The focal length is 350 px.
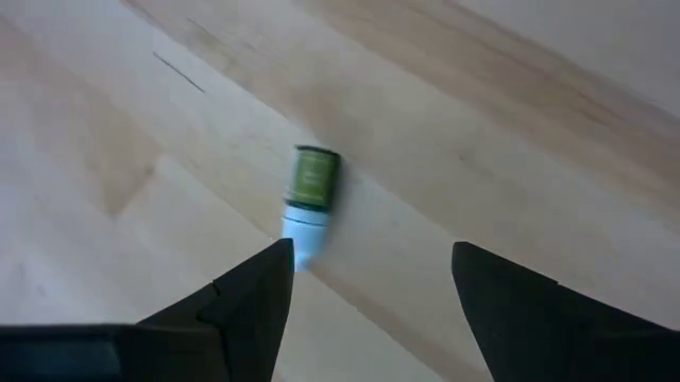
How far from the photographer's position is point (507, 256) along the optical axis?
5.07 inches

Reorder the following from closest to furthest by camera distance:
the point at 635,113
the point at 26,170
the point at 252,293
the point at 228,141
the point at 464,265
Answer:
the point at 252,293 → the point at 464,265 → the point at 635,113 → the point at 228,141 → the point at 26,170

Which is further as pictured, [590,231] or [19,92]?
[19,92]

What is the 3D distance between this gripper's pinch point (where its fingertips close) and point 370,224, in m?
0.03

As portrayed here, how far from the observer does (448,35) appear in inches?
5.46

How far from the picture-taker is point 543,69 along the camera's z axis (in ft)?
0.43

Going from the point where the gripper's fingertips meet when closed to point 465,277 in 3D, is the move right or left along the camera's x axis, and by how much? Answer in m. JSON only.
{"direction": "right", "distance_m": 0.025}

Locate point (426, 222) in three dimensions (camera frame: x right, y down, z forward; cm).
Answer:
(3.3, 1.1, 13.6)

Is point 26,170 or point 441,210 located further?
point 26,170

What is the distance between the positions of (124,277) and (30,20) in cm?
15.3

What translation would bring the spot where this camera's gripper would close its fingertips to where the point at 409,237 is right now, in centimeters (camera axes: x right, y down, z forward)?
(1.6, -0.2, 2.7)

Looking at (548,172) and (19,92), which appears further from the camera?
(19,92)

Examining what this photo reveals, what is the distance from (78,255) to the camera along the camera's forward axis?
170 mm

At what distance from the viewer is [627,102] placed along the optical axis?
124 millimetres

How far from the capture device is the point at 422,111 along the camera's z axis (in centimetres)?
13.9

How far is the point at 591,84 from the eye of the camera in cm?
12.7

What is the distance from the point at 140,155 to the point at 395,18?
0.13m

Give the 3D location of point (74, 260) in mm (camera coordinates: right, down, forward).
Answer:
(-134, 33, 170)

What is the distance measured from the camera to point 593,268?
122 millimetres

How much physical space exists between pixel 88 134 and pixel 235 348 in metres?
0.17

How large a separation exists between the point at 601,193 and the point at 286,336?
13.4 cm

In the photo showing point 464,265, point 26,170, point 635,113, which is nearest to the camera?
point 464,265

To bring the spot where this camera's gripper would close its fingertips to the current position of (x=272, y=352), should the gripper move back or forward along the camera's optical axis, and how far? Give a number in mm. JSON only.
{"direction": "back", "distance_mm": 24}

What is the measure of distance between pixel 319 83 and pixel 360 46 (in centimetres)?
2.3

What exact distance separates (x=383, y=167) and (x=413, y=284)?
4.8cm

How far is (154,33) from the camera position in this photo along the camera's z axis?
0.17 metres

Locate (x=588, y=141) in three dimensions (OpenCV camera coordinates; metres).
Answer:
(0.090, -0.019, 0.126)
